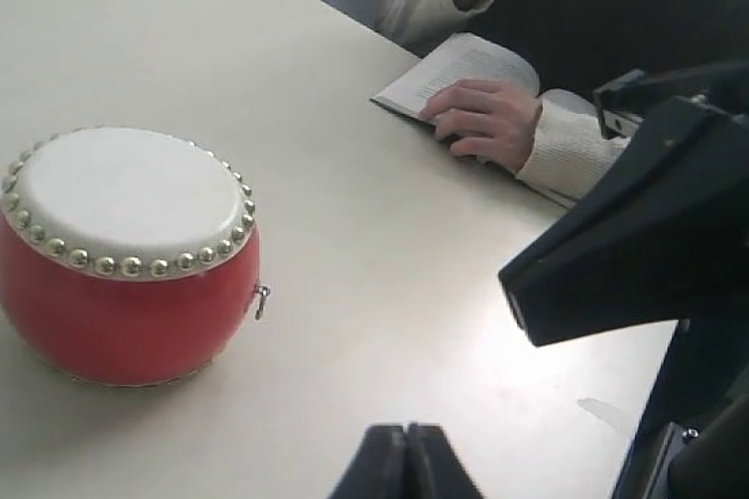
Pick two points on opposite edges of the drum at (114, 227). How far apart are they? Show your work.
True size ≈ 14.0 cm
Opposite edges: (100, 128), (138, 386)
Size in the image = √((138 - 100)² + (386 - 128)²) = 261 px
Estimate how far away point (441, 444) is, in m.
0.107
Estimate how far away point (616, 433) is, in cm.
47.5
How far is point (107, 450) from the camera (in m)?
0.353
